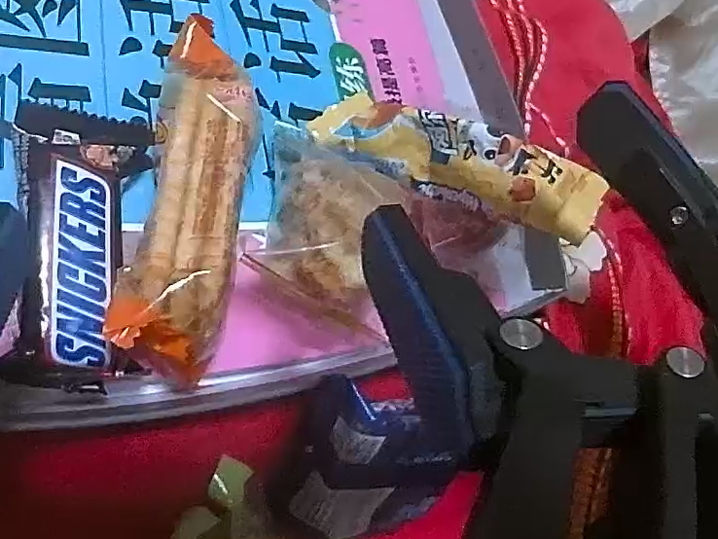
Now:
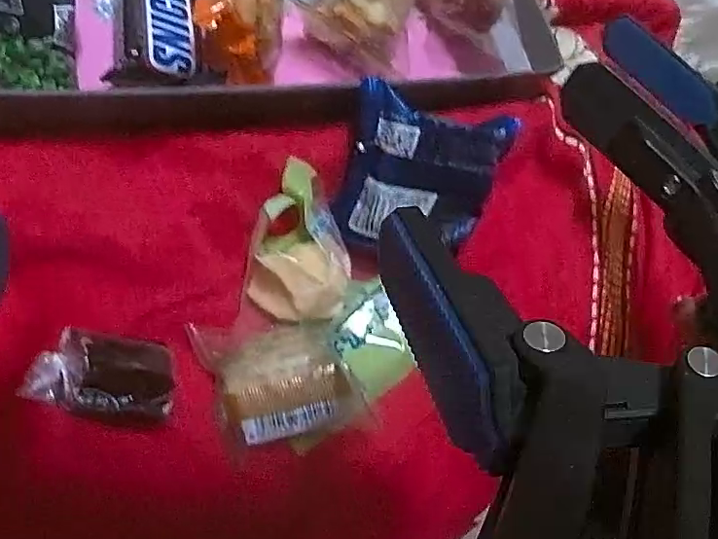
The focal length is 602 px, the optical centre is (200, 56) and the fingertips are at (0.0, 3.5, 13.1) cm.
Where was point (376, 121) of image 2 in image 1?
[332, 422]
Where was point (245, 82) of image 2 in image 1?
[172, 378]
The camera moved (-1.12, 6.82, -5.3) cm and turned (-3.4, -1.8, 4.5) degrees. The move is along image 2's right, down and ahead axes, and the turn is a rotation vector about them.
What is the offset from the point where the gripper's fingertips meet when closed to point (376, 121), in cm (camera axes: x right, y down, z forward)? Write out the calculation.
Same point in image 1: (332, 422)
Lens distortion: too large to triangulate
Estimated depth ≈ 19.9 cm
Right of the camera ≈ 6.1 cm
Down from the camera ≈ 2.2 cm
Offset = (right, down, depth) - fingertips = (6.1, 2.2, 19.9) - (0.0, 3.5, 13.1) = (6.1, -1.3, 6.8) cm
Between the fingers? no
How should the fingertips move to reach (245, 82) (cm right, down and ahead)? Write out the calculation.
Same point in image 1: (172, 378)
Lens distortion: too large to triangulate
Estimated depth ≈ 20.4 cm
Right of the camera = (x - centre x) · depth / focal length = (245 - 200) · 20.4 / 602 = 1.5 cm
Down from the camera = (y - centre y) · depth / focal length = (82 - 56) · 20.4 / 602 = 0.9 cm
Offset = (right, down, depth) - fingertips = (1.5, 0.9, 20.4) - (0.0, 3.5, 13.1) = (1.5, -2.6, 7.3) cm
Between the fingers? no
